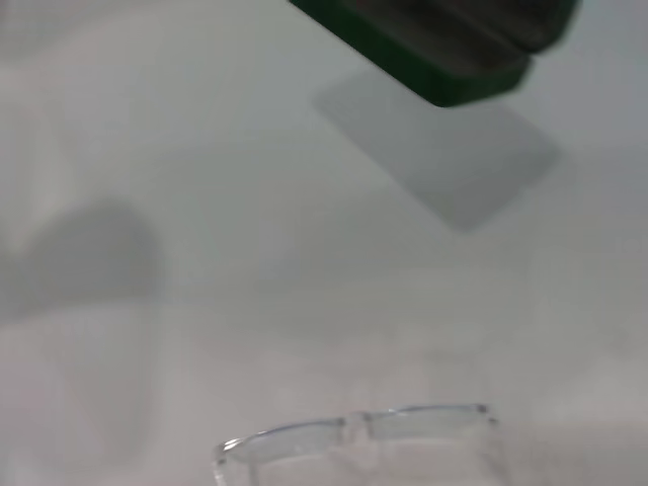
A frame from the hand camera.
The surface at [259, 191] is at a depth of 40.9 centimetres.
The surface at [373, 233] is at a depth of 40.2 centimetres.
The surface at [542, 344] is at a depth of 37.6 centimetres.
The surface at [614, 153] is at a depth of 45.6 centimetres.
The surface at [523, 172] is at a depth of 43.9 centimetres.
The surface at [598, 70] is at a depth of 49.7 centimetres.
